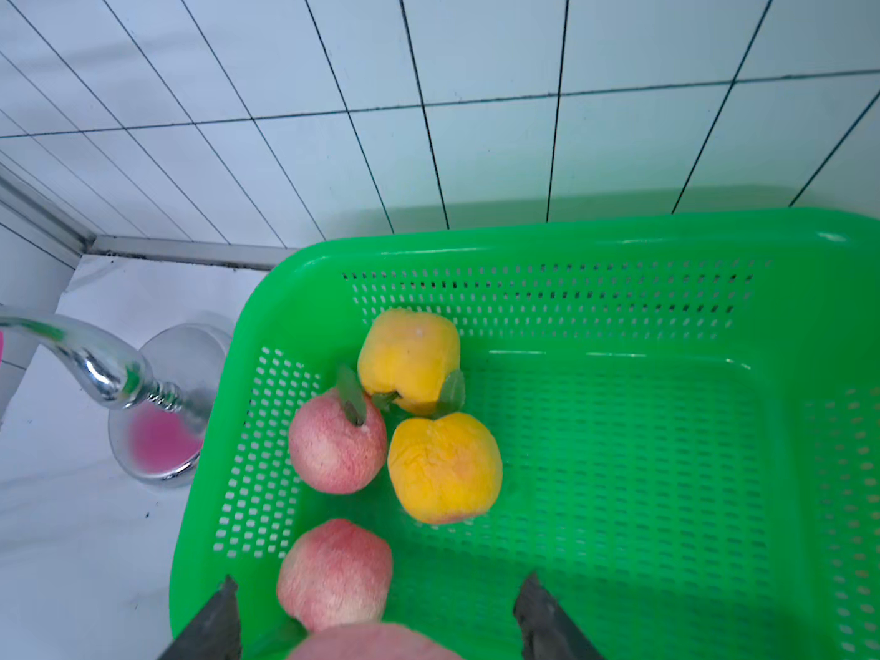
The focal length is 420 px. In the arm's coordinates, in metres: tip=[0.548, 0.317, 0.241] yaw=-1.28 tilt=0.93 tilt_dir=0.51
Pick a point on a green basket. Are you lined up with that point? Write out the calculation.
Green basket: pixel (730, 378)
Spot straight below the gripper: (382, 612)
Gap right in the picture ≈ 0.180 m
Gap up in the picture ≈ 0.123 m
Picture right, in the arm's axes = (cos(yaw), sin(yaw)) = (cos(-1.28), sin(-1.28)) = (0.287, -0.958)
Picture up, in the arm's axes = (-sin(yaw), cos(yaw)) = (0.958, 0.287)
Move = gap right · picture right + gap up · picture up = 0.180 · (0.287, -0.958) + 0.123 · (0.958, 0.287) = (0.169, -0.137) m
Target = tip + move = (0.548, 0.317) + (0.169, -0.137) = (0.717, 0.180) m
Length of the move = √(0.169² + (-0.137)²) = 0.218 m
Lined up (within 0.02 m)? 0.218 ≥ 0.02, so no
